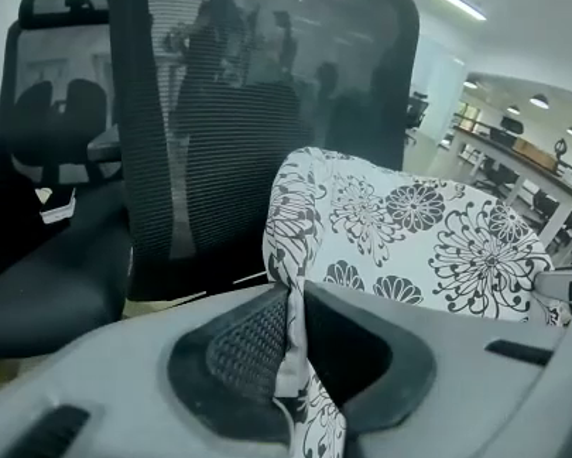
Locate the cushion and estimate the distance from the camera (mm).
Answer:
(420,239), 199 mm

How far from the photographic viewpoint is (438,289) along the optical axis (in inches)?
7.20

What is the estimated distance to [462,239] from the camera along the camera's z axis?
0.20 m

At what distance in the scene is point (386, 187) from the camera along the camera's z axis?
219 mm

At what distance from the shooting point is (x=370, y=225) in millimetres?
194

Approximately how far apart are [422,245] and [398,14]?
40.3cm

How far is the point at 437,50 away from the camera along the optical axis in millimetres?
2518

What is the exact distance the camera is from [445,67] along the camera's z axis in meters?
2.70

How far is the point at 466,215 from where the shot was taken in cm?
20.1

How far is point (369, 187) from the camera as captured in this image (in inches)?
8.34

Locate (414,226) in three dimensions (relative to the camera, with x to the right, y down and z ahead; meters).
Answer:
(0.132, 0.003, 0.204)

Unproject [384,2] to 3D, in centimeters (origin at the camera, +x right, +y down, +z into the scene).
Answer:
(17.7, -37.0, 21.2)
